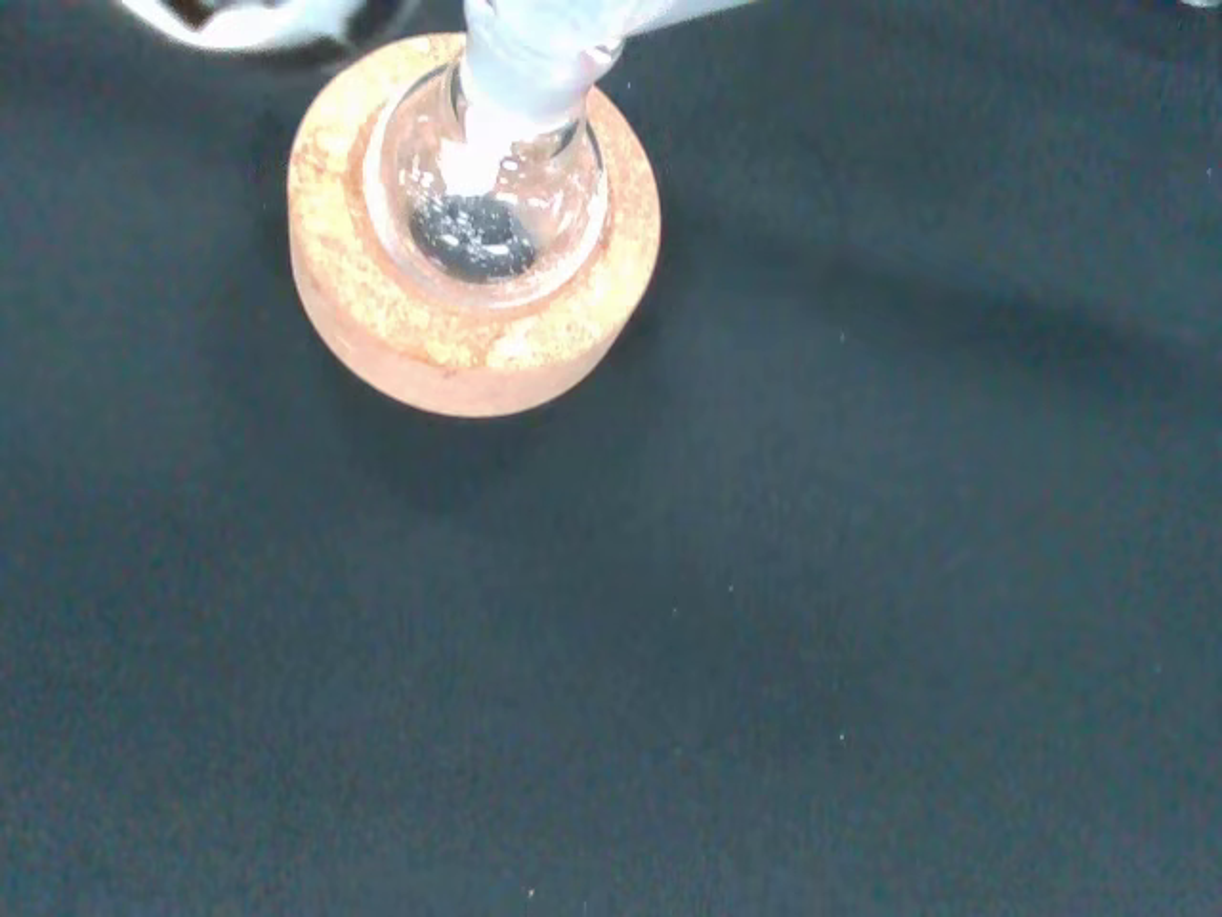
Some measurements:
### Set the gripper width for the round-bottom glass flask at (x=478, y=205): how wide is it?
The real-world width of the round-bottom glass flask at (x=478, y=205) is close to 2.0 inches.

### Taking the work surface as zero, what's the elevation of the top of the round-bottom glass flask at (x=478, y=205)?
The top of the round-bottom glass flask at (x=478, y=205) is 2.6 inches above the work surface.

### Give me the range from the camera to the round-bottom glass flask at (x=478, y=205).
Relative to the camera, the round-bottom glass flask at (x=478, y=205) sits at a depth of 9.2 inches.

